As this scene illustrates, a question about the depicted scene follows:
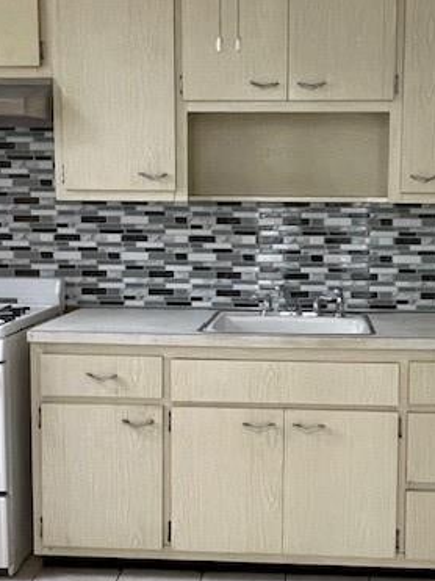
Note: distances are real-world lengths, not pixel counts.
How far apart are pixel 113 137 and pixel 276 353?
0.99m

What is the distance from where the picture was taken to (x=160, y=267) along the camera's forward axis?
10.6 ft

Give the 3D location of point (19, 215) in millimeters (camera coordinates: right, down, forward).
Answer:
(-798, -305, 3283)

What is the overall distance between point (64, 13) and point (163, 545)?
190 cm

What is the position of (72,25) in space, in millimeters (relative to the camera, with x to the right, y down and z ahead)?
(-517, -947, 2879)

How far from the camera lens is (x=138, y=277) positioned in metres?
3.25

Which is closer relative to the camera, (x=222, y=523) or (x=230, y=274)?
(x=222, y=523)

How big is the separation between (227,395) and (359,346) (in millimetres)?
465

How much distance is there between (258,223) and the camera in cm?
317

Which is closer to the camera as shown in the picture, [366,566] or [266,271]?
[366,566]

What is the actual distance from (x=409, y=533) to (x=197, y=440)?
767 millimetres

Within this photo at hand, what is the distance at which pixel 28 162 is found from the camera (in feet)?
10.6

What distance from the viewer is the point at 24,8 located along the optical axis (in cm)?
289

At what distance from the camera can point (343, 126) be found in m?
3.11

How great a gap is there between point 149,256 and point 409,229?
41.0 inches

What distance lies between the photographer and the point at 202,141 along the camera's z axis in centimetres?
317

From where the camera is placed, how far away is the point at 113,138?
292cm

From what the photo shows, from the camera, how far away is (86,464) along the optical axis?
2764 millimetres

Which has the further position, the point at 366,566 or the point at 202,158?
the point at 202,158

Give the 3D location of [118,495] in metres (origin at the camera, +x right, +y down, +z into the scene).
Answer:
(-0.34, 0.70, 2.76)

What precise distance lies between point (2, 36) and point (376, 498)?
208 cm
